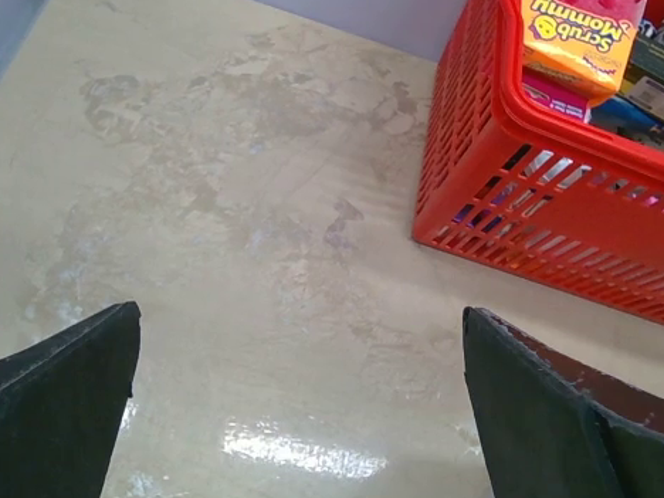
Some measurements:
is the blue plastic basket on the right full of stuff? It has stuff in it, but it's red, not blue.
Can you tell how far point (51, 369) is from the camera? approximately 0.100 m
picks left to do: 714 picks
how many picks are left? 714 picks
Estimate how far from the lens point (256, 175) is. approximately 0.545 m
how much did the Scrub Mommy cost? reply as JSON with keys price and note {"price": null, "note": "can't tell from the photo"}
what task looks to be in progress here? Probably picking packaged items out of a basket or putting them in, though the gripper is empty right now.
